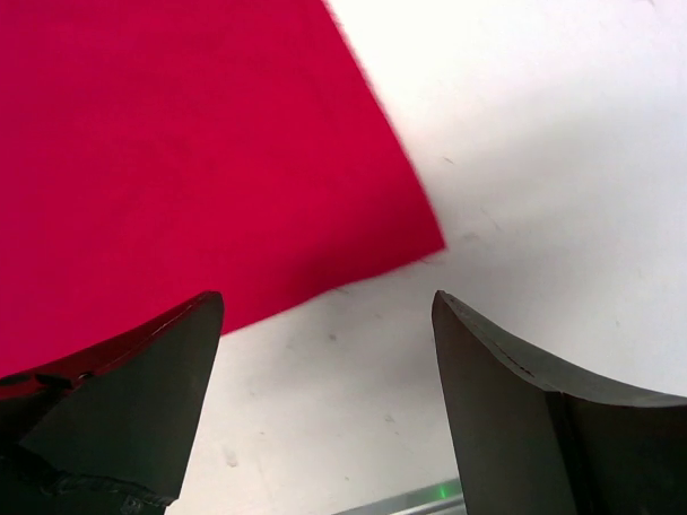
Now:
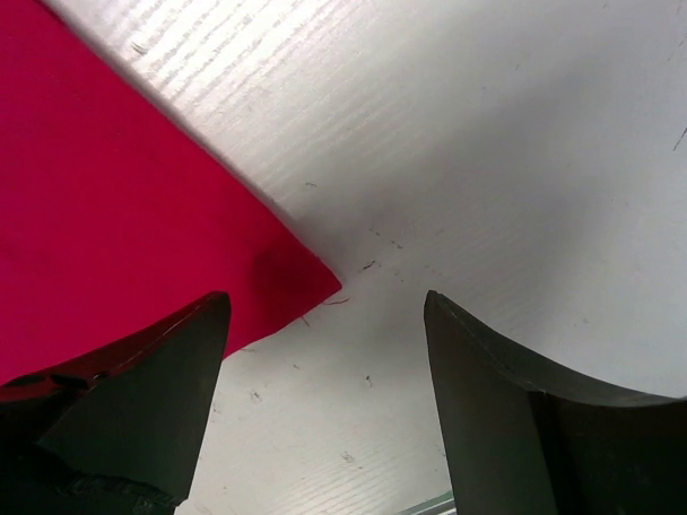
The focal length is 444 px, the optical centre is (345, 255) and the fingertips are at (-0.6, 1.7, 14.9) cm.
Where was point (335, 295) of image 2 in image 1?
[436, 254]
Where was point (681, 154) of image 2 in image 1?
out of view
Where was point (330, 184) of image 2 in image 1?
[463, 164]
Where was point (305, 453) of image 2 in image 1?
[352, 408]
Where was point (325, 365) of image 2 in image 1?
[404, 319]
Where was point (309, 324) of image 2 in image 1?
[408, 275]
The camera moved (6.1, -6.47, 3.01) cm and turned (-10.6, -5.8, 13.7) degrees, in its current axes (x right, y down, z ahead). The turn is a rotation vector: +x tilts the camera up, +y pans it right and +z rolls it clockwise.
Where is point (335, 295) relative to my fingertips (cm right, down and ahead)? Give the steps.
In image 1: (436, 254)
Lens distortion: small
With the camera's turn undone = (436, 254) rotated by (10.6, 5.8, -13.7) degrees = (473, 142)
Shift in y = 142 - 295 = -153 px
Pixels from centre = 142 - 255 = -113 px
Depth = (focal length * move down - pixels from centre * move ahead) / shift = (444 * (-6.47) - (-113) * 3.01) / (-153) = (-2872.68 - (-340.13)) / (-153) = -2532.55 / (-153) = 16.6 cm
Right of the camera = (x - centre x) * depth / focal length = (335 - 345) * 16.6 / 444 = -0.4 cm
Down from the camera = (y - centre y) * depth / focal length = (295 - 255) * 16.6 / 444 = 1.5 cm
Offset = (right, down, depth) - fingertips = (-0.4, 1.5, 16.6) - (-0.6, 1.7, 14.9) = (0.2, -0.2, 1.7) cm
Would closing now pinch that exact spot? maybe
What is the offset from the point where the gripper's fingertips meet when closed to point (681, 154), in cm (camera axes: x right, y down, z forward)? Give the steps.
In image 1: out of view, so can't triangulate
Estimated depth ≈ 13.8 cm
Right of the camera ≈ 10.6 cm
Down from the camera ≈ -3.2 cm
Offset = (right, down, depth) - fingertips = (10.6, -3.2, 13.8) - (-0.6, 1.7, 14.9) = (11.2, -4.9, -1.1) cm
Would closing now pinch that exact spot? no
